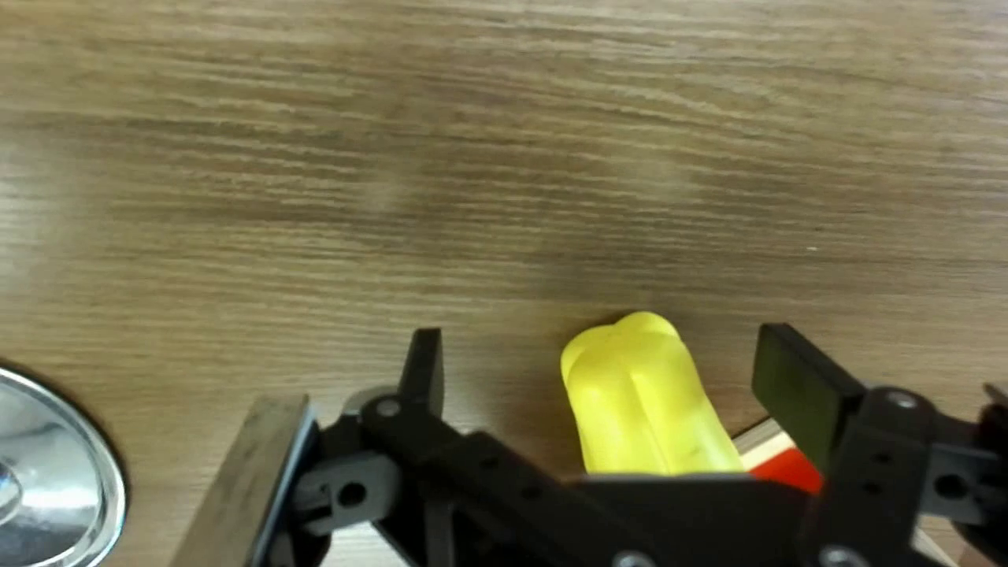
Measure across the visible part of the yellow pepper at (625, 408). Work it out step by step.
True span ≈ 4.0 cm
Edge pixels: (576, 421), (703, 388)
Apparent span = √((703 − 576)² + (421 − 388)²) = 131 px
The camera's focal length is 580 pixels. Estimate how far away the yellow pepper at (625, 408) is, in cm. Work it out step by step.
Distance = focal length × true span / apparent span = 580 × 4.0 / 131 = 17.7 cm
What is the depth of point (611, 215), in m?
0.18
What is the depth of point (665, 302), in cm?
19.8
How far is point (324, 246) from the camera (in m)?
0.18
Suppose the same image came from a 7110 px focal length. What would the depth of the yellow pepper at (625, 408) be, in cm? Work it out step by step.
Distance = focal length × true span / apparent span = 7110 × 4.0 / 131 = 217.1 cm
